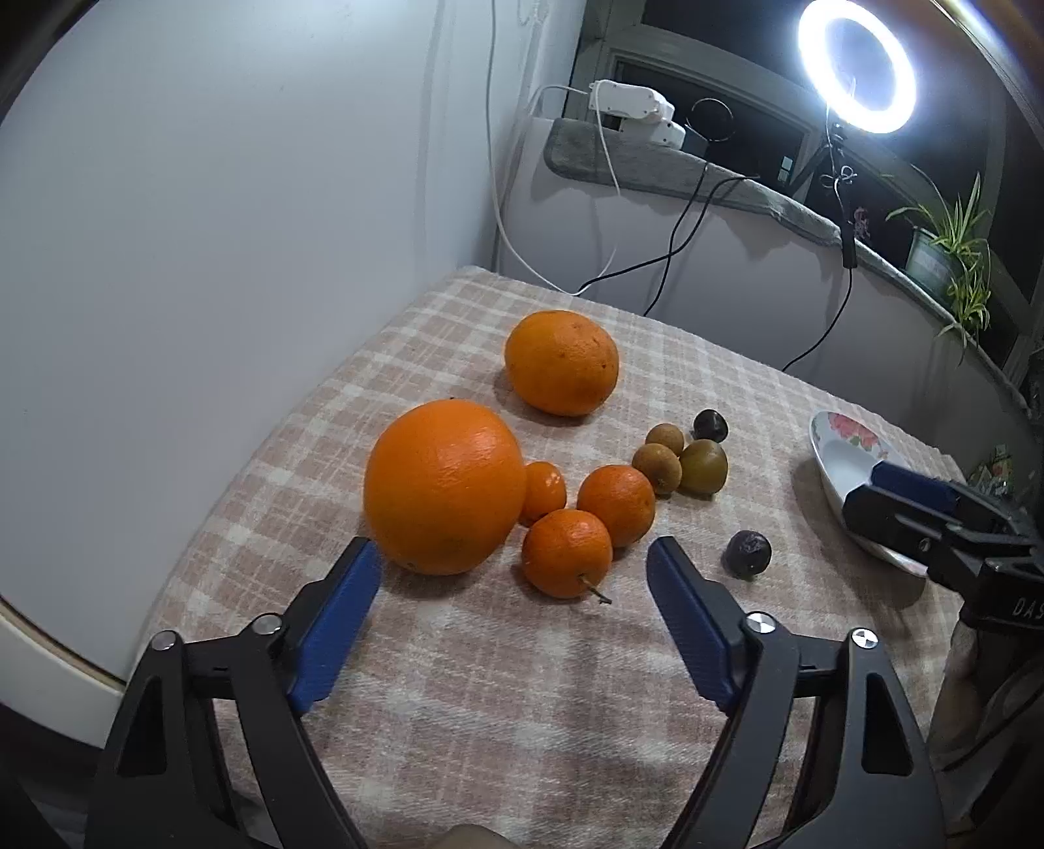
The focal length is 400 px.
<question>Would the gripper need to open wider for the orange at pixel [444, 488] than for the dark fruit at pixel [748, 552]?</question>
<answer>yes</answer>
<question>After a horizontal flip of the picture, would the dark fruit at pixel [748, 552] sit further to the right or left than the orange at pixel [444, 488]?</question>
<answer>left</answer>
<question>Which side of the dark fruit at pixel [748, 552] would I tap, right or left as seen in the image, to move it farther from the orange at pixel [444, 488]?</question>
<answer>left</answer>
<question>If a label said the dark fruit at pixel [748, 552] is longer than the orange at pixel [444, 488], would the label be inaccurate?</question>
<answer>yes</answer>
